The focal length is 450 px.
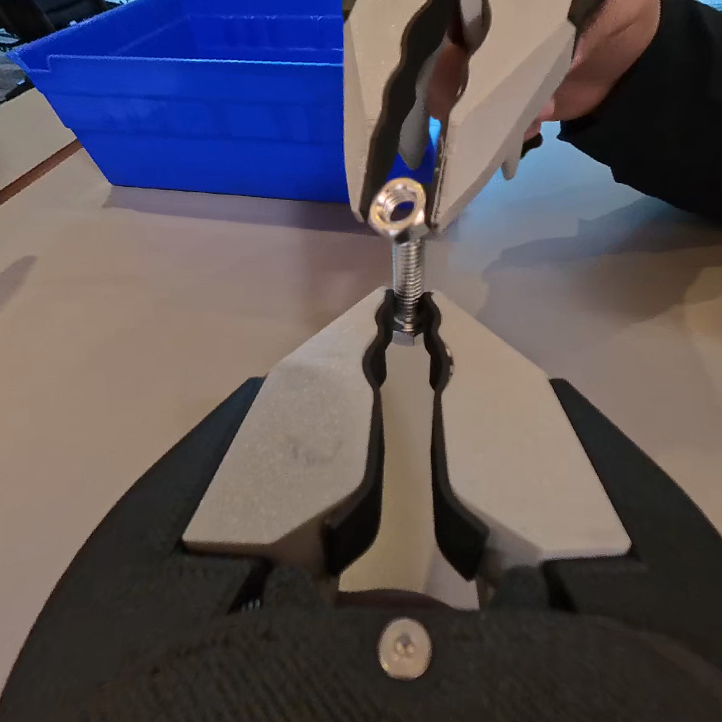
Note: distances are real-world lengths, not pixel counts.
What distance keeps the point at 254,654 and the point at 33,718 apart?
2.3 cm

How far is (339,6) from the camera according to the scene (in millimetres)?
403

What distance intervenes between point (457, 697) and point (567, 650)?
0.01 metres

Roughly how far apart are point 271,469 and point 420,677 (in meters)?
0.04

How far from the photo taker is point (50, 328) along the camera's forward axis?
29.4cm

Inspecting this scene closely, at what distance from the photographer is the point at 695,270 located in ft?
0.84

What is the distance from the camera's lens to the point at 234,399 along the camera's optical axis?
9.4 centimetres

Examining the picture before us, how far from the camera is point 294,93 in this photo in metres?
0.28

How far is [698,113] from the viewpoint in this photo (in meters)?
0.21

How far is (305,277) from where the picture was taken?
0.971 feet

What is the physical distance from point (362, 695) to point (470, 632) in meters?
0.01

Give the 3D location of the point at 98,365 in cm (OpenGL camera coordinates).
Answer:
(-14.2, -0.1, -26.8)

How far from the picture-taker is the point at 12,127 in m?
0.51

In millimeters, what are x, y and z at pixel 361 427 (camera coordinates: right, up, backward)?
(1, -12, -84)

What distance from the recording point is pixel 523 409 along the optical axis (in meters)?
0.09

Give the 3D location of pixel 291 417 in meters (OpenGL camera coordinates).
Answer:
(-0.012, -0.010, -0.088)
